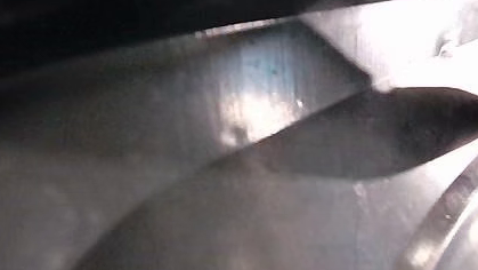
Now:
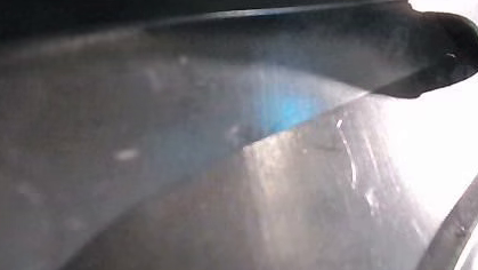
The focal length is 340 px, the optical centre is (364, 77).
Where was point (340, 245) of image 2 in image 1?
out of view
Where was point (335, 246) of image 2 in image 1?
out of view
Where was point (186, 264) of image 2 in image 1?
out of view
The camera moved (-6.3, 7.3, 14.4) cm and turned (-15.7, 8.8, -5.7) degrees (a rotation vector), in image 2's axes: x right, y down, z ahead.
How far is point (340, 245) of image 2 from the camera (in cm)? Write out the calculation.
Match in image 1: out of view, so can't triangulate
Depth by eye ≈ 6.7 cm
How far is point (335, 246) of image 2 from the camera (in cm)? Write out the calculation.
Match in image 1: out of view, so can't triangulate
Depth by eye ≈ 6.6 cm
